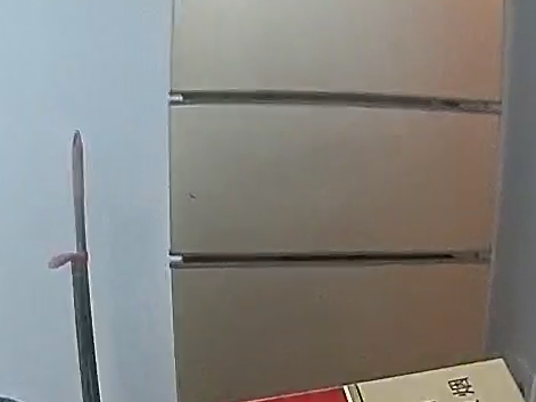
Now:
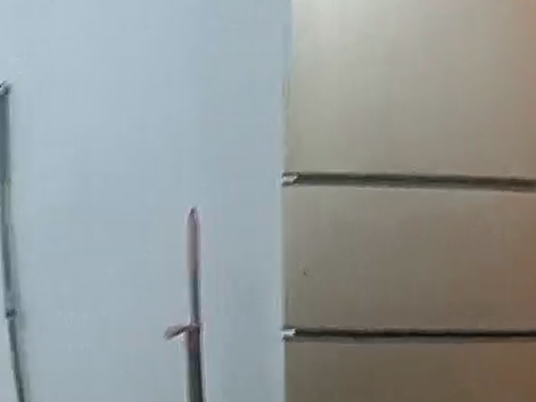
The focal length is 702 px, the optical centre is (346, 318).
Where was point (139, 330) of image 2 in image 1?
[24, 262]
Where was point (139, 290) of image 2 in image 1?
[25, 220]
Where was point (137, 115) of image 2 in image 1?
[22, 38]
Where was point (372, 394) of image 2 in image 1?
[264, 322]
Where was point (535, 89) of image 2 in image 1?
[436, 6]
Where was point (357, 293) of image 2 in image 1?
[247, 217]
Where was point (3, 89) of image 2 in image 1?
out of view
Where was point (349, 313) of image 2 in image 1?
[239, 238]
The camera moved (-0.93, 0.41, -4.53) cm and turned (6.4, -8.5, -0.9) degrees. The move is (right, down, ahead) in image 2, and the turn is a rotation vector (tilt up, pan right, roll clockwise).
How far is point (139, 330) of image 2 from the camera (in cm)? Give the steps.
Match in image 1: (24, 262)
Lens distortion: too large to triangulate
Depth by eye ≈ 164.4 cm
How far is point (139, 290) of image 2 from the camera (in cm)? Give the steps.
Match in image 1: (25, 220)
Lens distortion: too large to triangulate
Depth by eye ≈ 162.6 cm
